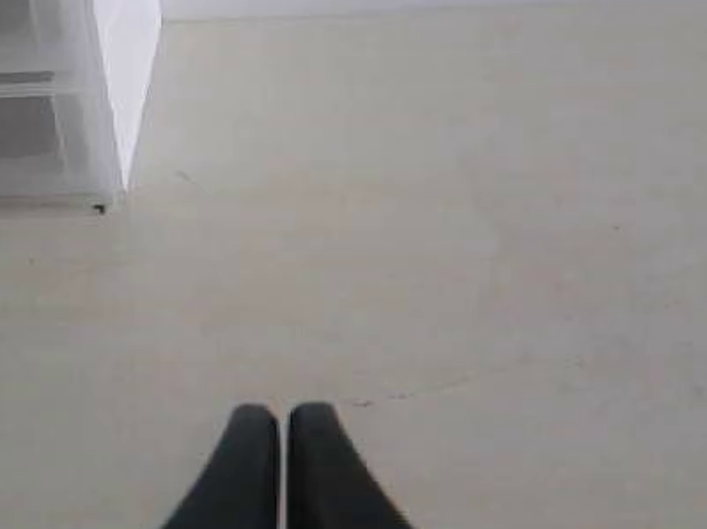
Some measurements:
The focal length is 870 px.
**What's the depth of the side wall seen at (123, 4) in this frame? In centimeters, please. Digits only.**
47.8

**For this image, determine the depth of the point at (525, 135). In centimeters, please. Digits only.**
52.3

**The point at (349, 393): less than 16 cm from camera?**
No

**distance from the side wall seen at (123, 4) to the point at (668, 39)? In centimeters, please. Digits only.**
38.2

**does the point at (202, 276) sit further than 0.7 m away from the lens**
No

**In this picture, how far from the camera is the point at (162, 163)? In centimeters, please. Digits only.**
49.4

